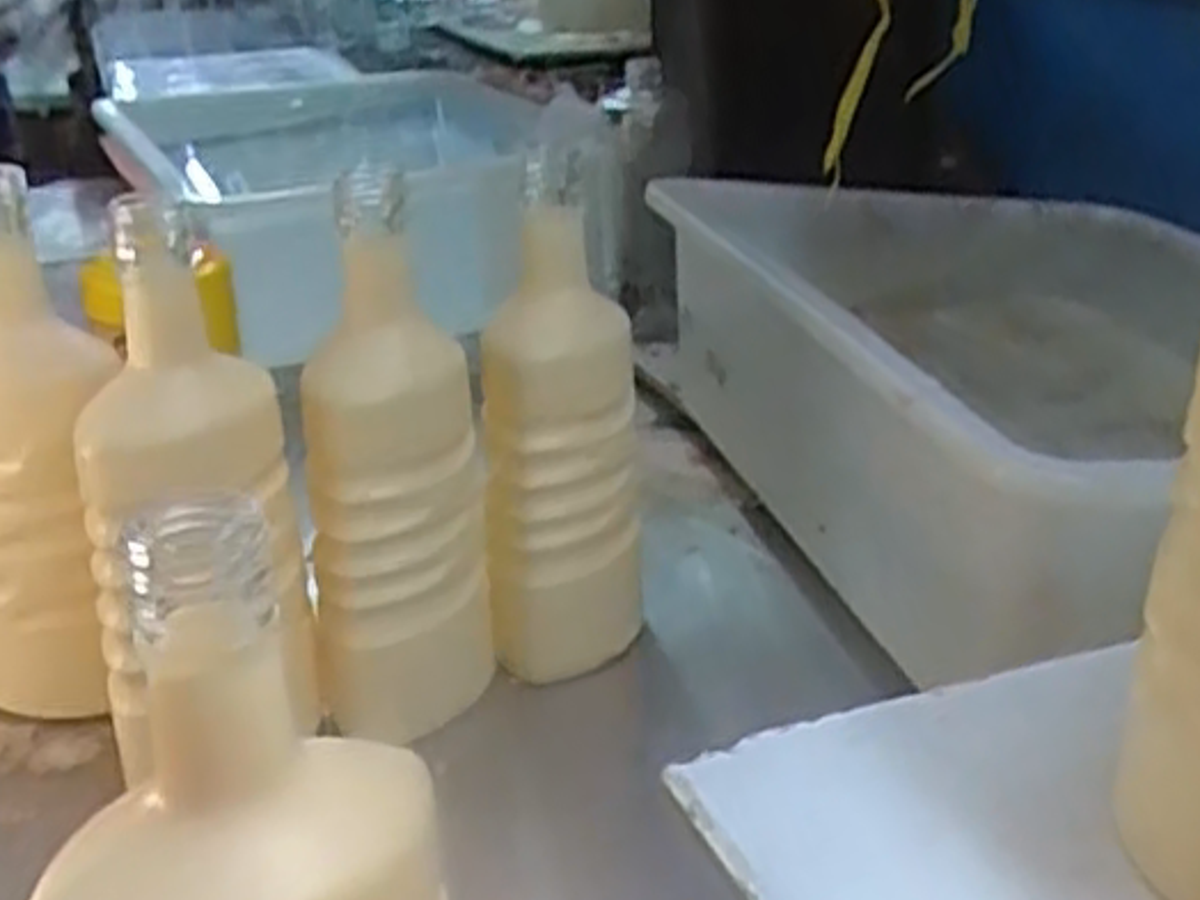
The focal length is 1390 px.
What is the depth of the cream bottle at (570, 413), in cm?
67.9
